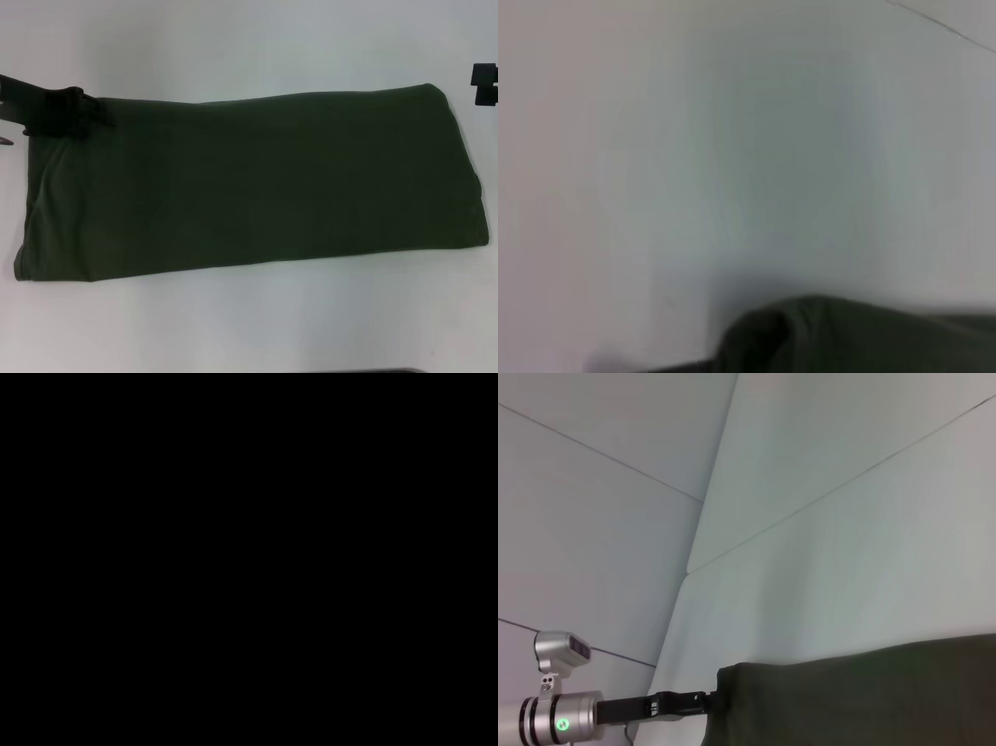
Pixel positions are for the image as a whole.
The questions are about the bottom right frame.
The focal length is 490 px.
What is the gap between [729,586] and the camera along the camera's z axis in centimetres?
83.9

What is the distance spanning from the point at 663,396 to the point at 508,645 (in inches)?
26.31

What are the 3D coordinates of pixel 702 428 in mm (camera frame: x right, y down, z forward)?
(-111, -332, 1236)

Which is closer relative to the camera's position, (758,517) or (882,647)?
(882,647)

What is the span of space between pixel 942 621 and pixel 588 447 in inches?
35.29

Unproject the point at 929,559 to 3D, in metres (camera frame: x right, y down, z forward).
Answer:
(0.168, 0.000, 0.449)

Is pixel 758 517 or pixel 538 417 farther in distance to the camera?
pixel 538 417

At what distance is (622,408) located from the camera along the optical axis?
1.14 m

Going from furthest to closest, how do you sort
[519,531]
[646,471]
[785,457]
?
[646,471], [519,531], [785,457]

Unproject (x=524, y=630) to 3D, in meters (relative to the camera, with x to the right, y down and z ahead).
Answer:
(-0.423, 0.135, 0.939)

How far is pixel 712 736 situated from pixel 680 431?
0.80m

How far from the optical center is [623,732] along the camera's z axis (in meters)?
0.99

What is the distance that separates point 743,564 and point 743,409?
49.7cm

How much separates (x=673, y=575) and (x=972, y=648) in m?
0.82

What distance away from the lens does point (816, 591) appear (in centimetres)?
59.4

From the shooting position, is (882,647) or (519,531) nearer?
(882,647)

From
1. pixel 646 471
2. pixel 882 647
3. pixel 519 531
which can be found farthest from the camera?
pixel 646 471

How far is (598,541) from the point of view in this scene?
104.5 centimetres

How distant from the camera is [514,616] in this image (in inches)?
36.87

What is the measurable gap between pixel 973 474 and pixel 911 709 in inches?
8.58

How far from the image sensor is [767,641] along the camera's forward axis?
65.3 cm

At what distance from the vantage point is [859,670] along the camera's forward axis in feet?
1.47

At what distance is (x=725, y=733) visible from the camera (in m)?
0.61
